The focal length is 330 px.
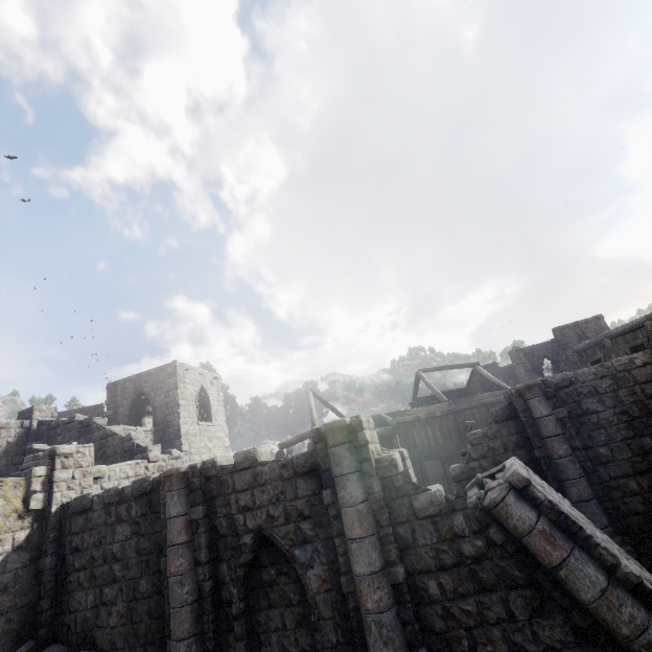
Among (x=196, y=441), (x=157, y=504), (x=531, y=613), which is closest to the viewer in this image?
(x=531, y=613)

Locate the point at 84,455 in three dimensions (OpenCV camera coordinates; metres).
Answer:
(-8.33, 4.48, 11.49)

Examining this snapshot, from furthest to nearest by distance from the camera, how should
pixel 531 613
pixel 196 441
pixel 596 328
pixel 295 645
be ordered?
pixel 596 328, pixel 196 441, pixel 295 645, pixel 531 613

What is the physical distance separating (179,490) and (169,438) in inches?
611

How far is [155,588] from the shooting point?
8.56 m

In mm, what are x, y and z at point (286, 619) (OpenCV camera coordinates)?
(-895, 6691, 7598)

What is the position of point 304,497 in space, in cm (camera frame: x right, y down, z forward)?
(-52, 414, 799)

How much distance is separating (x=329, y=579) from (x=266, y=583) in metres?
1.73

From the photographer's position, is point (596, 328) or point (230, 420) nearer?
point (596, 328)

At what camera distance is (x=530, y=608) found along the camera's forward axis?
241 inches

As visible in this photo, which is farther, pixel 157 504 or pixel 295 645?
pixel 157 504

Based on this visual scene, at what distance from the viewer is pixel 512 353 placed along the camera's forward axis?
33.1 metres

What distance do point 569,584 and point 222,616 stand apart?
7.34m

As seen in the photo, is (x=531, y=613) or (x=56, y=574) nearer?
(x=531, y=613)

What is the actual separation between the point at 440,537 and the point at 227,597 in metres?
5.23

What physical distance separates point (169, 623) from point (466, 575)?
6969 mm

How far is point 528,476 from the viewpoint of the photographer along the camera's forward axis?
21.5 feet

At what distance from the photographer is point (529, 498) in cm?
639

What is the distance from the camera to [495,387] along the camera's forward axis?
25.0 m

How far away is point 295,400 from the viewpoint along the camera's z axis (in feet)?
216

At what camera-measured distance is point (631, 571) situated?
558cm

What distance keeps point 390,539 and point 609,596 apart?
11.9 ft

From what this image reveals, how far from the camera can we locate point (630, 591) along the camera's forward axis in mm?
5555
